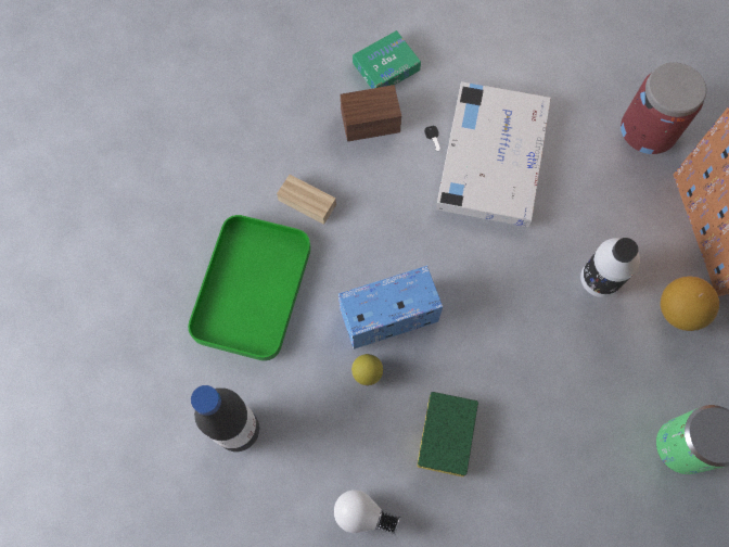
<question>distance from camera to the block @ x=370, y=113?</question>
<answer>1181 mm</answer>
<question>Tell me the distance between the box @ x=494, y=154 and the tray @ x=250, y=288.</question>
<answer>407 mm</answer>
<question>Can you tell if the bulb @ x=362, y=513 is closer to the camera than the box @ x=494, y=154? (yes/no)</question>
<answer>Yes</answer>
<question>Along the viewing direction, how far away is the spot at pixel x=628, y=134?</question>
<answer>1197 mm</answer>
